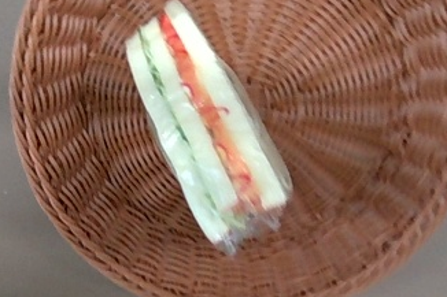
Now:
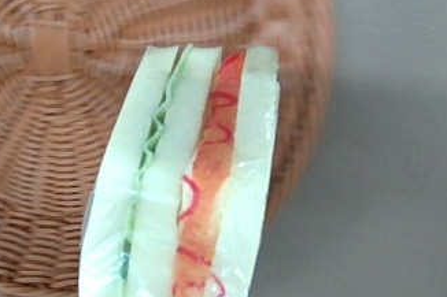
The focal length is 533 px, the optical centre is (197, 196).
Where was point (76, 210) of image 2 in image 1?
[252, 235]
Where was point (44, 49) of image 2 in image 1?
hidden
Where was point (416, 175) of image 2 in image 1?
out of view
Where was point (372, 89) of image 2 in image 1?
out of view
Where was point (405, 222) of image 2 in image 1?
out of view
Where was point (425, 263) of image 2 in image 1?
out of view
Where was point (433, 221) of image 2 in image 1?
out of view
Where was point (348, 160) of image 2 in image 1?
out of view
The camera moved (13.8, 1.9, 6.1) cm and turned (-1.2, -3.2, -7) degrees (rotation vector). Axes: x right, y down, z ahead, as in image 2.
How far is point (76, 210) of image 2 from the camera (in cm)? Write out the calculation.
Match in image 1: (252, 235)
Lens distortion: small
Without the rotation = (252, 235) rotated by (1.2, 3.2, 7) degrees = (278, 232)
Shift in x = 278 - 76 = 202 px
Pixels from centre = 278 - 197 = 81 px
Depth = (focal length * move right - pixels from centre * move ahead) / shift = (533 * 13.8 - 81 * 6.1) / 202 = (7355.4 - 494.1) / 202 = 6861.3 / 202 = 34.0 cm
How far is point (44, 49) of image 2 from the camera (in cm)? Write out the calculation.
Match in image 1: hidden, so can't triangulate
Depth by eye ≈ 30.3 cm
